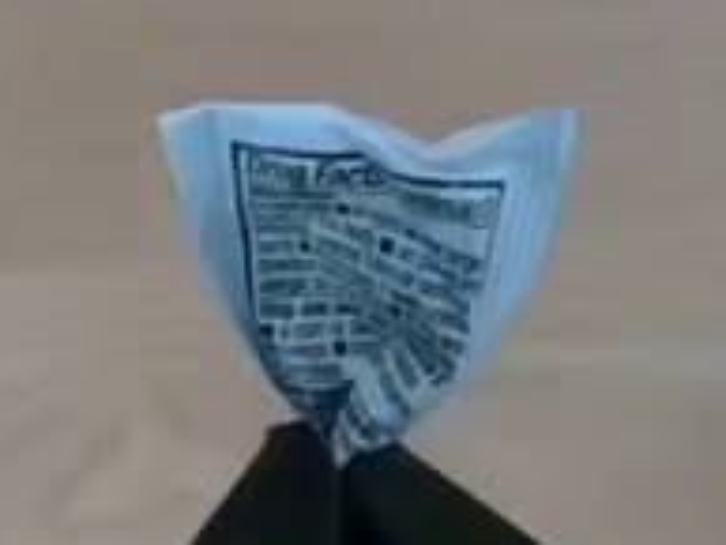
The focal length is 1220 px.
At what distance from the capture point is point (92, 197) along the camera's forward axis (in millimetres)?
136

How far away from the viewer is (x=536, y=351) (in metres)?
0.158

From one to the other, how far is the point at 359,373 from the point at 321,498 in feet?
0.060

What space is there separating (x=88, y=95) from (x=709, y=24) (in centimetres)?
7.1

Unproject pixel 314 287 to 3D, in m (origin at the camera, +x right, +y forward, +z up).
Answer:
(-0.005, 0.105, -0.001)

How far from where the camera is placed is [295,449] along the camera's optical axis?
3.95 inches

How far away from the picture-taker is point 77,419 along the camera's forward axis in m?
0.148

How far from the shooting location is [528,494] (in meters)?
0.168

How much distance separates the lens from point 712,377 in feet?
0.544

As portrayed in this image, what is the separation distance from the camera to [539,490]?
16.8 cm

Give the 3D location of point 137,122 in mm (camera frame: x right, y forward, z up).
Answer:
(-25, 133, 17)

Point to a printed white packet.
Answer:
(366, 272)

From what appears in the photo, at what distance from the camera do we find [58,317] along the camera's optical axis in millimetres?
141

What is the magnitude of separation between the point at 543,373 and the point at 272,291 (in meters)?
0.064

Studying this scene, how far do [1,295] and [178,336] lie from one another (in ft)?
0.071
